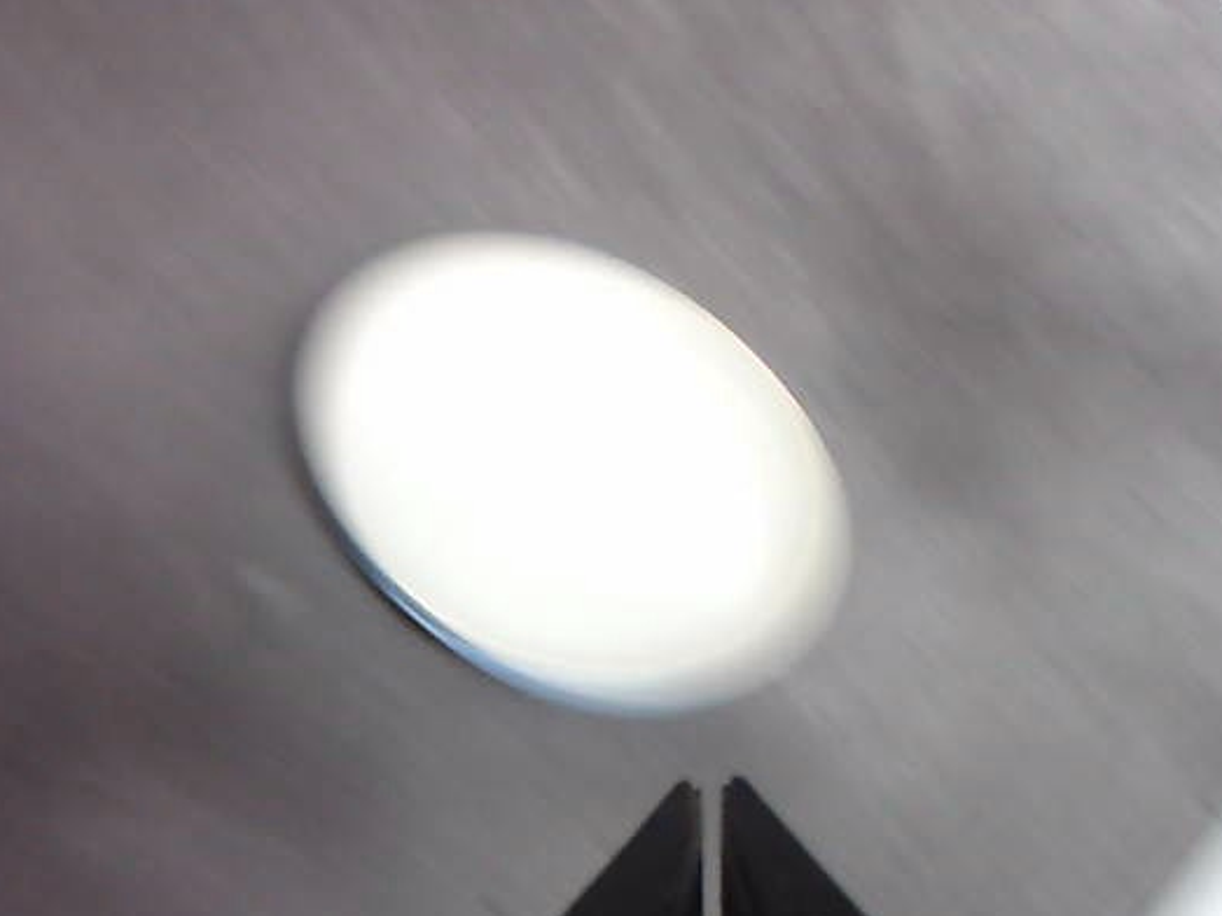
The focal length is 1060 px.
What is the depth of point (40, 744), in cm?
33.1
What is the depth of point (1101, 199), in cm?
69.4
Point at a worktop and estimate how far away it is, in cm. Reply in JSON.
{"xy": [1071, 463], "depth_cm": 56.2}
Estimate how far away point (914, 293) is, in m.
0.583
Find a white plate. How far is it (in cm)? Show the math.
Location: (568, 463)
Endpoints: (344, 285), (795, 661)
Size in the image = sqrt((795 - 344)**2 + (661 - 285)**2) = 587 px
Real size ~ 25.0 cm
Depth = focal length * real size / size in the image = 1060 * 25.0 / 587 = 45.1 cm
